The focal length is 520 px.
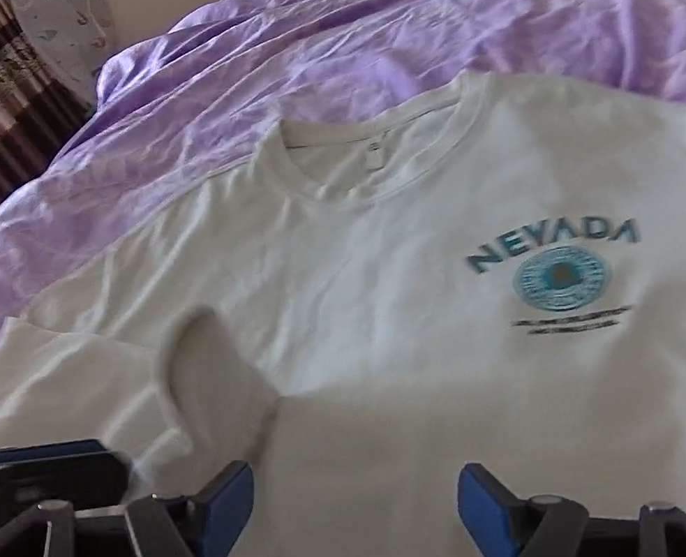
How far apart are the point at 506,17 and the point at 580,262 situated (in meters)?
0.338

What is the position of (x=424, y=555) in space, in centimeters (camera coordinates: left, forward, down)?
(-3.0, 17.0, 10.0)

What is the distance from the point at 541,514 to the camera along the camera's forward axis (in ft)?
0.279

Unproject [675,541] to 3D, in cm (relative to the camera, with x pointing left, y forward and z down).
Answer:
(-5.7, 6.8, 4.3)

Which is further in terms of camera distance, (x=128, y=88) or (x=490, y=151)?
(x=128, y=88)

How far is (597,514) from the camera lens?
154mm

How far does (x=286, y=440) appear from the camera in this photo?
24.1 centimetres

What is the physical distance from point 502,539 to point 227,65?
0.651 meters

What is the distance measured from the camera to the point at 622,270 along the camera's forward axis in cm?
23.5

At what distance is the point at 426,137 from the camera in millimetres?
379

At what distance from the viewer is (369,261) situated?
31.9 centimetres

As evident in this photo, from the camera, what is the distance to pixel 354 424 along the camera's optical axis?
0.231 m

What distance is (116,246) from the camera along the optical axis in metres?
0.445

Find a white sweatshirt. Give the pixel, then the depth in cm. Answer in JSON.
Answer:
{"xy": [433, 270], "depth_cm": 28.9}

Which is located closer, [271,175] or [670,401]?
[670,401]

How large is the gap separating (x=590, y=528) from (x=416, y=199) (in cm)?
28.0

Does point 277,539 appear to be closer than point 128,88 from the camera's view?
Yes

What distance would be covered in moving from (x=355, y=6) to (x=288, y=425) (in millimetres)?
620

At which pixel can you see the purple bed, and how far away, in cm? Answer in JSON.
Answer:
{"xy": [573, 12], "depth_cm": 43.6}
